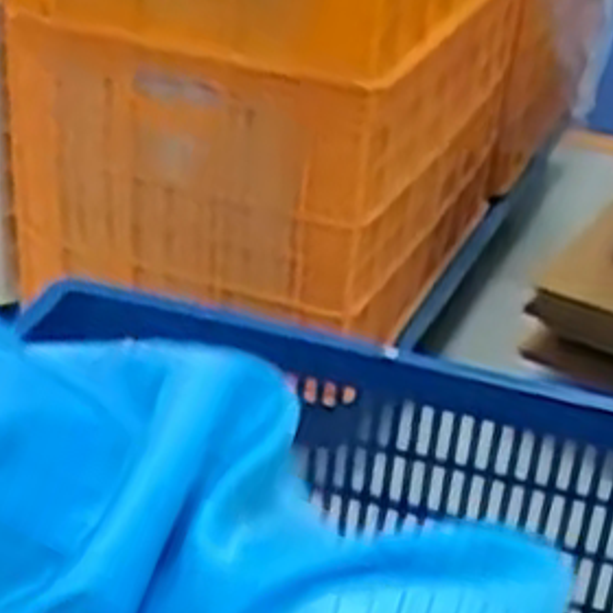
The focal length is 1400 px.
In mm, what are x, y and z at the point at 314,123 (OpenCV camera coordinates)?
(8, -192, 1481)

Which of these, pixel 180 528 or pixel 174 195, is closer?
pixel 180 528

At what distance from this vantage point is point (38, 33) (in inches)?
62.59

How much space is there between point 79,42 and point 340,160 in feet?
1.093

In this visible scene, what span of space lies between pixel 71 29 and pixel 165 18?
11.4 cm

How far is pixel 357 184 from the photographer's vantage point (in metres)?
1.498

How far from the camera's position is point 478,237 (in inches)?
87.26

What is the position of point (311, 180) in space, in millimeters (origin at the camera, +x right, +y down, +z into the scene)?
(5, -133, 1490)

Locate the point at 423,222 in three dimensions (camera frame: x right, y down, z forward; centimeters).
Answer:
(14.5, -10.5, 175.3)

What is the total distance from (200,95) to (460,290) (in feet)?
2.856

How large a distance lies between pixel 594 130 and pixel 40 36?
122.2 cm

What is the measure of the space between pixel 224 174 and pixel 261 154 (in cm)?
6.6

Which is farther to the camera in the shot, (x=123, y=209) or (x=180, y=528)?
(x=123, y=209)

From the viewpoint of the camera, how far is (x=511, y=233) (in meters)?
2.169

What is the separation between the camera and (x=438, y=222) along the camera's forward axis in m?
1.775

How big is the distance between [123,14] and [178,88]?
10.6cm

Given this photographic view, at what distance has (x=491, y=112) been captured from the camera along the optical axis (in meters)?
2.009

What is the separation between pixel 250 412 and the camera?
12.28 inches

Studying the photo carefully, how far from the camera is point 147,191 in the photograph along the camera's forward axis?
1611 millimetres

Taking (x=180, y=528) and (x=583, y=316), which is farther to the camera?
(x=583, y=316)

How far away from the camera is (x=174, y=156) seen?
157.7cm
